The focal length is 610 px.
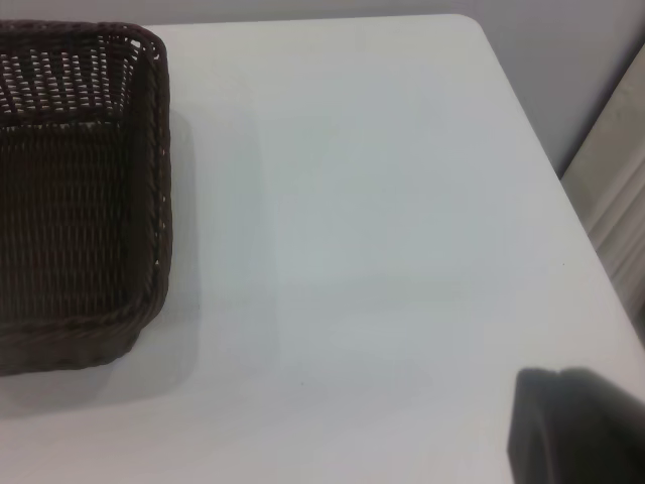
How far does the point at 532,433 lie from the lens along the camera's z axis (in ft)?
0.375

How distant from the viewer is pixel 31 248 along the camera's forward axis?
1.698 ft

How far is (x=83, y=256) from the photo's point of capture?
51.4cm

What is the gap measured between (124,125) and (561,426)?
0.566 meters

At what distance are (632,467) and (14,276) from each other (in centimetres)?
50.2

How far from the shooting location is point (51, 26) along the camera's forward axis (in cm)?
55.3

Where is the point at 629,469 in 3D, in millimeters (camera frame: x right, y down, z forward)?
(46, 33, 90)

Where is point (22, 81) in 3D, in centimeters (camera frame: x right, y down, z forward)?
(-27.4, -15.5, 57.6)

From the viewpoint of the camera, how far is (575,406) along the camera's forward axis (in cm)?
10.7

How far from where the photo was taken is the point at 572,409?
4.14 inches

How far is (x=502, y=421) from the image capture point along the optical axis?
469 mm

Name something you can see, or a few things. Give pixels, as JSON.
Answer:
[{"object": "black basket", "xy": [76, 202]}]

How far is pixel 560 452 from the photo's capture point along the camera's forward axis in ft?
0.316
